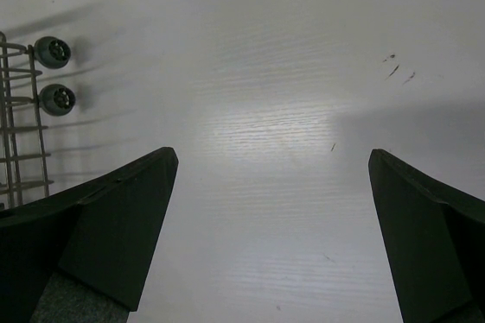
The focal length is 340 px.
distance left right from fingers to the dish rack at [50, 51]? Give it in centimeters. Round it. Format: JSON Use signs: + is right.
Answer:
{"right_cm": -25}
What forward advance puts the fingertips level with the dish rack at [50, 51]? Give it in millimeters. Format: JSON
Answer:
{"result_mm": 200}
